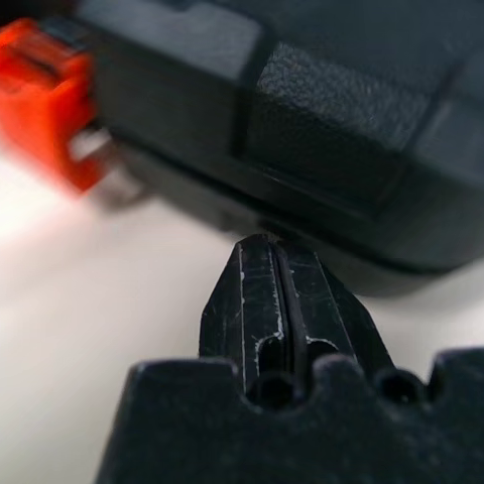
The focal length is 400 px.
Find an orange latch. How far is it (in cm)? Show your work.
Location: (30, 81)
Edges: (6, 27), (90, 186)
Size in the image = √((90 − 6)² + (186 − 27)²) = 180 px
True size ≈ 4.4 cm
Depth = focal length × true size ÷ size in the image = 400 × 4.4 ÷ 180 = 9.8 cm
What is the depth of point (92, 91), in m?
0.09
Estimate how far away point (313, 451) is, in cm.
5.0
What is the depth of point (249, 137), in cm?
7.7
